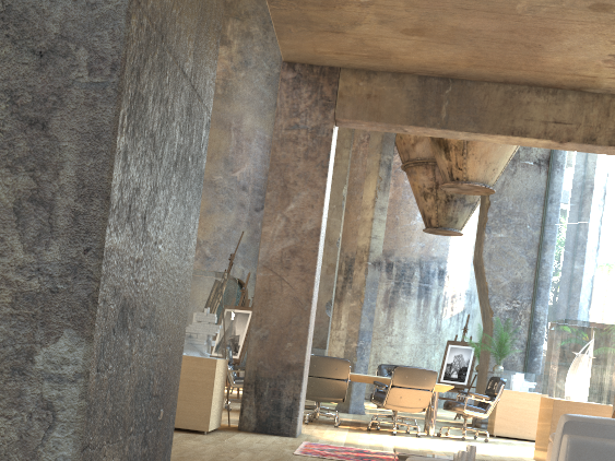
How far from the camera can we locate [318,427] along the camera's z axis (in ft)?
38.1

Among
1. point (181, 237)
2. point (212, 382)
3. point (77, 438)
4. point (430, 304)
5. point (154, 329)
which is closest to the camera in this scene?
point (77, 438)

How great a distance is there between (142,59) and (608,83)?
8019 mm

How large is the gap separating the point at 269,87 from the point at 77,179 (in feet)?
75.7

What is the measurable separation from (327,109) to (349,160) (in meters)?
7.02

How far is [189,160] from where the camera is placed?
315 cm

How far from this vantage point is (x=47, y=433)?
7.27ft

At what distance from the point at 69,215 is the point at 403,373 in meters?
9.83

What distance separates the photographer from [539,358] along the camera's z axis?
83.8ft

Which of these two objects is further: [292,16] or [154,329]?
[292,16]

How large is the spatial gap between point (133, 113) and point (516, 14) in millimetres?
6371

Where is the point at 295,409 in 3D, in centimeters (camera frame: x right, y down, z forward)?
(-12, 184, 977)

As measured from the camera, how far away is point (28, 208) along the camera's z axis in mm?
2292

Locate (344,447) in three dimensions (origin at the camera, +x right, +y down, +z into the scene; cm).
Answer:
(36, 212, 921)

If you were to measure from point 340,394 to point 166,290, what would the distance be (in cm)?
922

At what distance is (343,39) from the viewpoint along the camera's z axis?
9.39 m

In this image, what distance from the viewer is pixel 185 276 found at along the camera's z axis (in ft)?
10.7

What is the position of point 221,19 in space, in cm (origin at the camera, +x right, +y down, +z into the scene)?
(-30, -72, 346)

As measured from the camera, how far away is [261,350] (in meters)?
9.88

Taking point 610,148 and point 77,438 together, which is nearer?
point 77,438

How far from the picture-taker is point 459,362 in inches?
748

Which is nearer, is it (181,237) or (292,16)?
(181,237)

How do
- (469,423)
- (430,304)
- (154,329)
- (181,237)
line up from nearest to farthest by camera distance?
(154,329)
(181,237)
(469,423)
(430,304)
